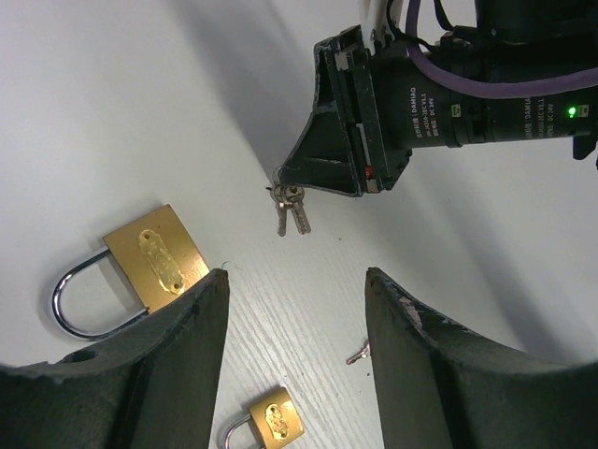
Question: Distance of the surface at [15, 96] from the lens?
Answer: The depth is 27.9 centimeters.

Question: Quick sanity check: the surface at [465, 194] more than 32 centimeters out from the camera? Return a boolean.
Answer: True

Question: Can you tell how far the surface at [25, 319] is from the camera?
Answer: 25.6 centimeters.

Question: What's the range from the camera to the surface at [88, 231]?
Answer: 27.9 centimeters or so.

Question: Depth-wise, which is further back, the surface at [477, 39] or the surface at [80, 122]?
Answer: The surface at [80, 122] is more distant.

